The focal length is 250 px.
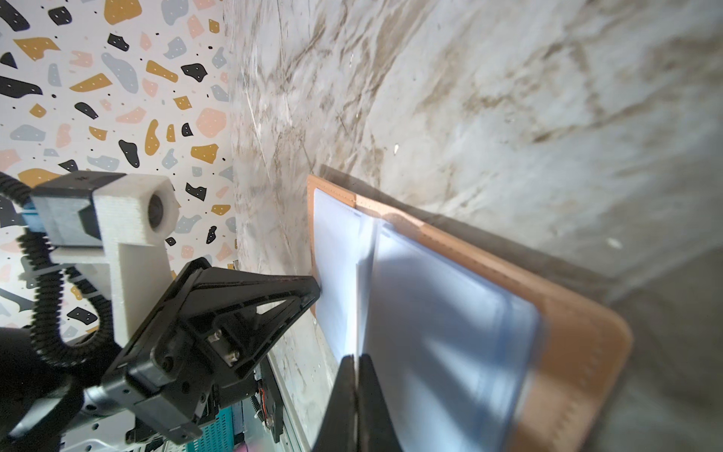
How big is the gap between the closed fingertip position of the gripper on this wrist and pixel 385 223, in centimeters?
5.7

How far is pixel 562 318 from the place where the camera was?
0.203ft

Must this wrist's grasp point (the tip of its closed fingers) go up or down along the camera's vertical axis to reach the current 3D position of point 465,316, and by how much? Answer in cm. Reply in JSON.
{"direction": "up", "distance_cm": 2.3}

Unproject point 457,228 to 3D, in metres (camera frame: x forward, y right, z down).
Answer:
(0.088, 0.035, 0.001)

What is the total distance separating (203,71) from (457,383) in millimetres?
661

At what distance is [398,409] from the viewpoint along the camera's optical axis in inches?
4.50

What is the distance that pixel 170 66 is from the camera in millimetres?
497

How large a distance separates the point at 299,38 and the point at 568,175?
0.198 m

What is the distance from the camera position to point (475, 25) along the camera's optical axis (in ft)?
0.252

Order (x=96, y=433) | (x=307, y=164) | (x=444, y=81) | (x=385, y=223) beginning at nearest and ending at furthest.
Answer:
(x=444, y=81), (x=385, y=223), (x=307, y=164), (x=96, y=433)

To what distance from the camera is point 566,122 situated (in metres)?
0.060

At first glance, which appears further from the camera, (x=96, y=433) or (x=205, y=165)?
(x=205, y=165)

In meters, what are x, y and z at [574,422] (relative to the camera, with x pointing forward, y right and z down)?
(0.062, 0.053, 0.045)

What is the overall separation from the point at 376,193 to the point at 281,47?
0.179m

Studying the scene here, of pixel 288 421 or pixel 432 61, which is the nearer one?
pixel 432 61

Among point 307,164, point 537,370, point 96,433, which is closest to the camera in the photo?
point 537,370

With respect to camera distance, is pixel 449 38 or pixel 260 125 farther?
pixel 260 125

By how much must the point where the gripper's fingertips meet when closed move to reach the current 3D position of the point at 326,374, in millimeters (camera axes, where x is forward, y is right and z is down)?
(103, -24, 59)

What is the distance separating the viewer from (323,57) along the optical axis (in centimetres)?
15.9

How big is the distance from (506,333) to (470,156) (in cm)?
5.0

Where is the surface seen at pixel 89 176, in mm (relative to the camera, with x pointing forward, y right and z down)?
(128, -135, -23)

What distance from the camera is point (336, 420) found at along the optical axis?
0.214 ft

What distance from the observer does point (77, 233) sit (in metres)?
0.120

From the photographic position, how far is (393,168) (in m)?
0.113

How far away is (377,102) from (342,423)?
4.52 inches

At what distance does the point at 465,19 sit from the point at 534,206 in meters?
0.058

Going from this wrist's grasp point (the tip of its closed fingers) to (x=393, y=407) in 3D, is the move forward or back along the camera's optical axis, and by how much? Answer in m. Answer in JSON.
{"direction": "forward", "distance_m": 0.022}
